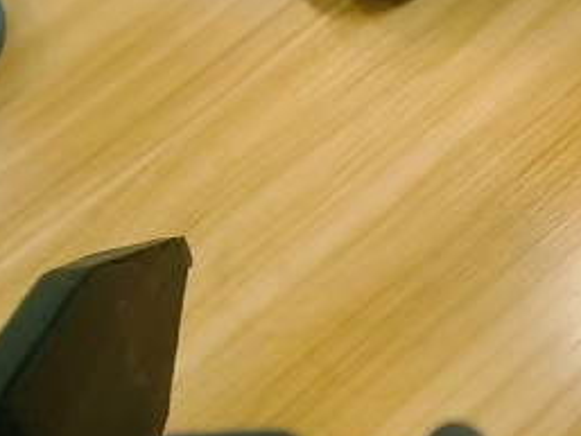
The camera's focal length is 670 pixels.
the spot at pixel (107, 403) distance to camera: 9.4 cm
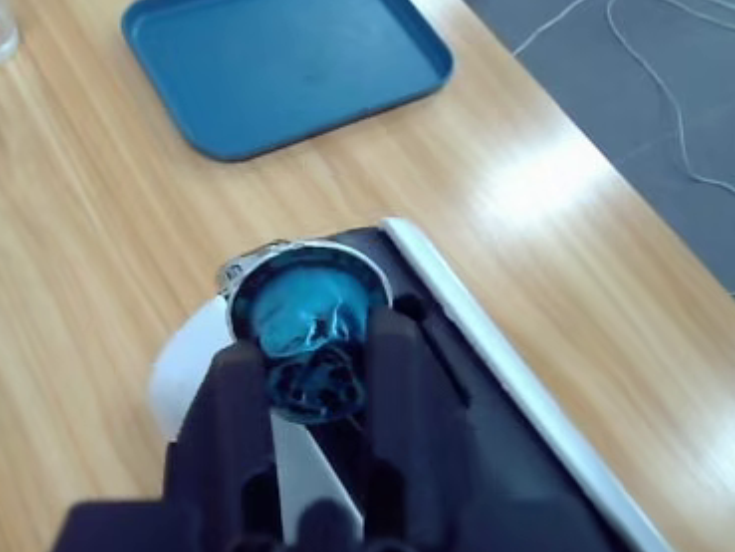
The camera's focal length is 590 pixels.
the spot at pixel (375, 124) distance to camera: 49.5 cm
